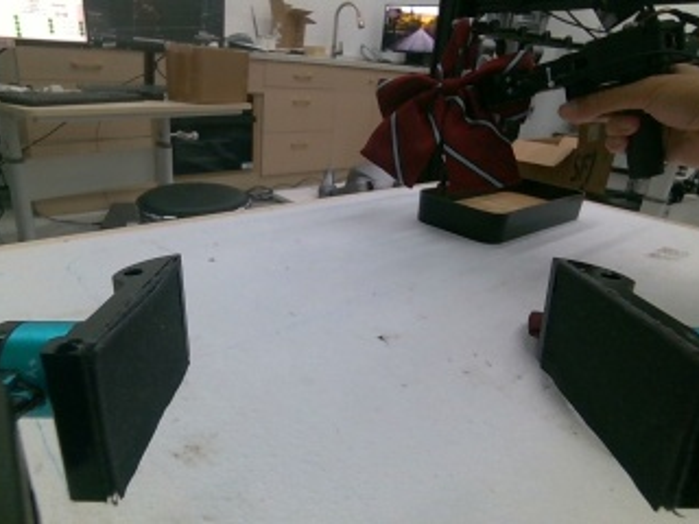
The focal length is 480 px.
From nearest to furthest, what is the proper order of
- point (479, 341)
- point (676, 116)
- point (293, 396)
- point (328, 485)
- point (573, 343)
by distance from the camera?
point (573, 343), point (328, 485), point (293, 396), point (479, 341), point (676, 116)

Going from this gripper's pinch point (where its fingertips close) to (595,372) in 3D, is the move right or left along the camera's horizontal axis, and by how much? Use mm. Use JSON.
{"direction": "right", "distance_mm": 37}

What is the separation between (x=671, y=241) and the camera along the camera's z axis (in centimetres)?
51.5

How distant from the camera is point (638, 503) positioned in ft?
0.599

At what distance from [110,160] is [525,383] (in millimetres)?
1868

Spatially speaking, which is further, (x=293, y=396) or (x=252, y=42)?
(x=252, y=42)

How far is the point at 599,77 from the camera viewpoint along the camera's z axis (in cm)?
37.0

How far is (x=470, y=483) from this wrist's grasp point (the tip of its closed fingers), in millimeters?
111

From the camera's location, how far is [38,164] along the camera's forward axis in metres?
1.549

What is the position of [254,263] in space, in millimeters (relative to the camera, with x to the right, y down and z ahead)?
(-73, 1, 358)

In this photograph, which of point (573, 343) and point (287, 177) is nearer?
point (573, 343)

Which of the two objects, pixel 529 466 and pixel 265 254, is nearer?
pixel 529 466

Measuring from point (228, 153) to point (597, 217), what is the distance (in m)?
2.488

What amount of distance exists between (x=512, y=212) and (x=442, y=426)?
0.285 m

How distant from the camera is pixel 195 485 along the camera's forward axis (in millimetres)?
166

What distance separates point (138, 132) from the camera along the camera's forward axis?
6.526 feet

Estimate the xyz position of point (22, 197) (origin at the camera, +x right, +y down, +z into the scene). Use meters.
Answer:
(-1.081, -0.213, 1.487)

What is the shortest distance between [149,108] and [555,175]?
1.739 m

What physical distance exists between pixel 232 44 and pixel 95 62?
31.82 inches

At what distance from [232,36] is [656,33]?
283.8 centimetres

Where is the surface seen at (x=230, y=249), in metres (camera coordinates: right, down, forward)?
(-0.097, -0.010, 0.378)

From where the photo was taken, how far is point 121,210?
212.8 cm

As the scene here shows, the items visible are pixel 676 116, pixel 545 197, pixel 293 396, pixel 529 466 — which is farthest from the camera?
pixel 545 197

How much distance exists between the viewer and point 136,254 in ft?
1.152

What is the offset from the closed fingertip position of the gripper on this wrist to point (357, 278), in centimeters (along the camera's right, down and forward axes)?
(0.3, 0.5, 23.6)

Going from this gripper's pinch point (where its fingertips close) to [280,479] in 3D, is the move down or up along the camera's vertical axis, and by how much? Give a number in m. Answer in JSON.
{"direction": "down", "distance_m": 0.073}

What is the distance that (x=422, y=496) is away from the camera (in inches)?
6.82
